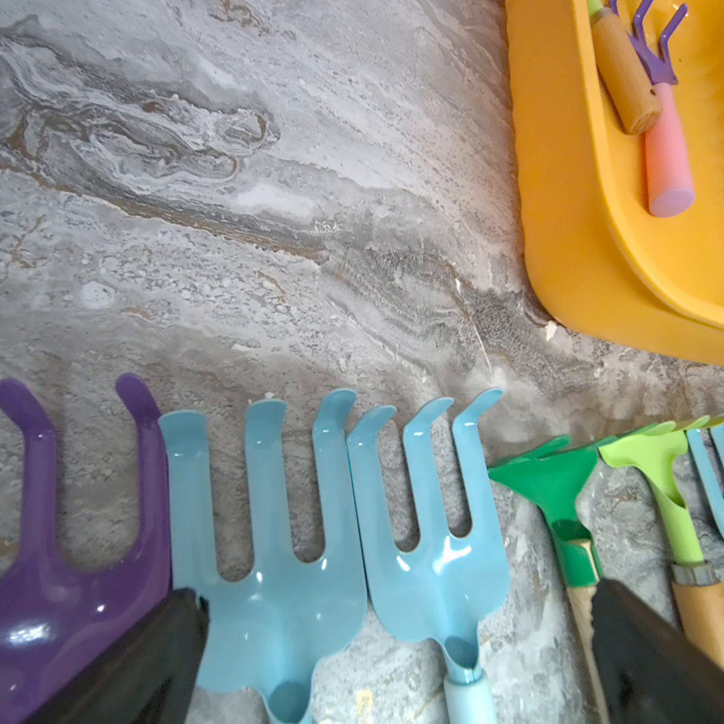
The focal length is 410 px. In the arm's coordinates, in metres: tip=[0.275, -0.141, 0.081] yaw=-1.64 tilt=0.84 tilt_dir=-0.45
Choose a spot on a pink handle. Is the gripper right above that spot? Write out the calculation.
Pink handle: at (668, 167)
Spot straight below the gripper: (331, 565)
Error right in the picture ≈ 0.211 m
Error up in the picture ≈ 0.217 m
Picture right, in the arm's axes = (cos(yaw), sin(yaw)) = (cos(-1.64), sin(-1.64)) = (-0.069, -0.998)
Picture up, in the arm's axes = (-sin(yaw), cos(yaw)) = (0.998, -0.069)
Move = error right × picture right + error up × picture up = 0.211 × (-0.069, -0.998) + 0.217 × (0.998, -0.069) = (0.202, -0.226) m
Target = tip + move = (0.275, -0.141) + (0.202, -0.226) = (0.477, -0.367) m
Distance to move = √(0.202² + (-0.226)²) = 0.303 m
Lined up (within 0.02 m)? 0.303 ≥ 0.02, so no
